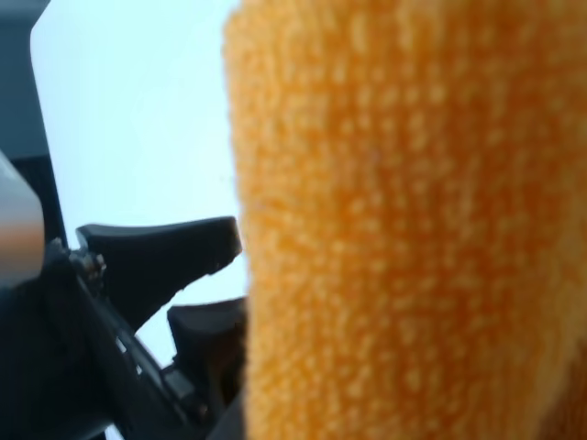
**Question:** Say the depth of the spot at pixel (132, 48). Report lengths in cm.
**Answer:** 33.5

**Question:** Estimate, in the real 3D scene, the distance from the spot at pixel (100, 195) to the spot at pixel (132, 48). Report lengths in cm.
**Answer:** 13.9

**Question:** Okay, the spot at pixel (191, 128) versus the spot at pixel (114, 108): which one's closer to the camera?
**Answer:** spot at pixel (191, 128)

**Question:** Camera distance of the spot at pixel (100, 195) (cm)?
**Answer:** 43.3

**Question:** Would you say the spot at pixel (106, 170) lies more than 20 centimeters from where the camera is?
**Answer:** yep

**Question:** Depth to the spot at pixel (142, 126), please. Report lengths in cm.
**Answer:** 34.6

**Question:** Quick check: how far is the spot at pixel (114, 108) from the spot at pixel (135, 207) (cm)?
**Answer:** 6.7

